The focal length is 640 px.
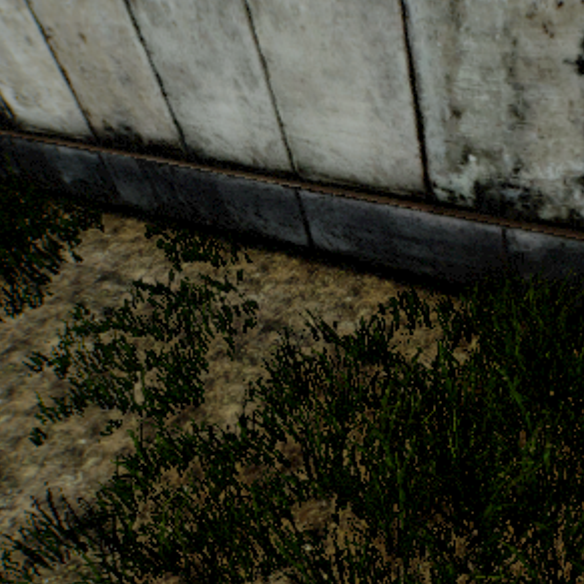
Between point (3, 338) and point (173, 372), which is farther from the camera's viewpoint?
point (3, 338)

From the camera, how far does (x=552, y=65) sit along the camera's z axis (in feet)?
11.4

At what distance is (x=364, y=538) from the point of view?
12.0ft

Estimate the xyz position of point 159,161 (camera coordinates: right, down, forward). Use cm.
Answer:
(-114, -118, 636)

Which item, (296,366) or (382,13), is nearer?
(382,13)

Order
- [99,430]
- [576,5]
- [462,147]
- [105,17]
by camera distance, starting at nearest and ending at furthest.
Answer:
[576,5]
[462,147]
[99,430]
[105,17]

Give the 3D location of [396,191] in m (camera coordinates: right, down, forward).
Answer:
(0.81, -0.75, 4.80)

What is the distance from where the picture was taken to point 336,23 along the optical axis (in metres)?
4.23

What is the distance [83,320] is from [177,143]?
68.1 inches

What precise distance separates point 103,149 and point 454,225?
12.5 ft

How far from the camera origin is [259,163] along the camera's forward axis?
5.56 meters

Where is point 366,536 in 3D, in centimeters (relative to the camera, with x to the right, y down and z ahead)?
(43, 140, 358)

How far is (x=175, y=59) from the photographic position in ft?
17.7

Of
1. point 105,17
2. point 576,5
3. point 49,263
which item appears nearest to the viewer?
point 576,5

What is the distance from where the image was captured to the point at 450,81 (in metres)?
3.95

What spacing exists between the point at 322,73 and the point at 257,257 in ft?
6.92

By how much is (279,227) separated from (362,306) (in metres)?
1.12

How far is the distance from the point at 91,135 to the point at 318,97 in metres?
2.97

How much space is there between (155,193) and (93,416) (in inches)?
98.2

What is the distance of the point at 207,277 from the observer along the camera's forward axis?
597cm

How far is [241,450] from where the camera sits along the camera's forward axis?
4.30 metres

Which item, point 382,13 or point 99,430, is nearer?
point 382,13

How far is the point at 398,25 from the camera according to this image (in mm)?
3954
